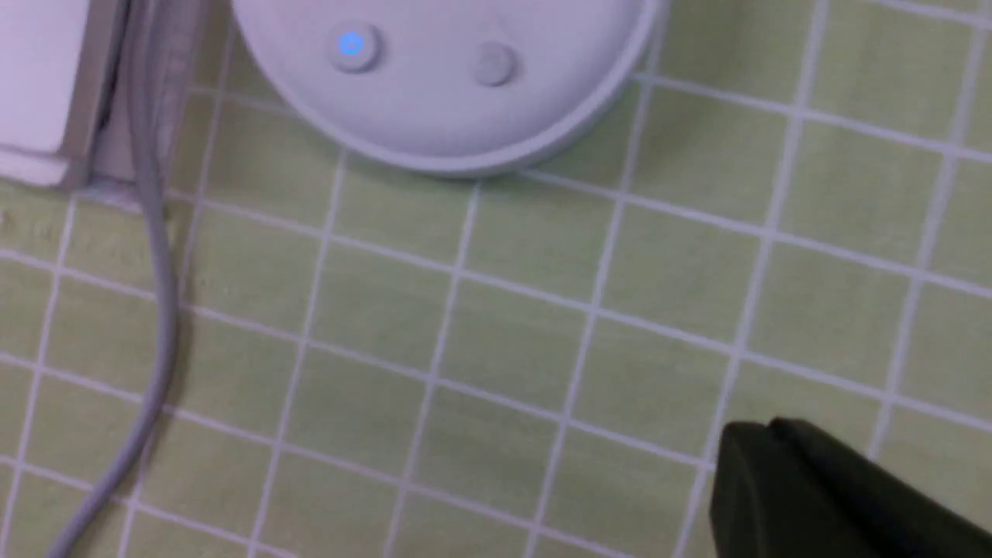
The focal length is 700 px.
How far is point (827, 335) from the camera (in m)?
0.226
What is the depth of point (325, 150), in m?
0.244
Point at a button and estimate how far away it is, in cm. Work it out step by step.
Location: (494, 70)
Opposite edges: (492, 86), (498, 42)
Size in pixels = sqrt((498 - 492)^2 + (86 - 42)^2) = 44 px
Physical size ≈ 1.2 cm
Distance = focal length * physical size / size in pixels = 700 * 1.2 / 44 = 19.1 cm
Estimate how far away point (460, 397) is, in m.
0.242
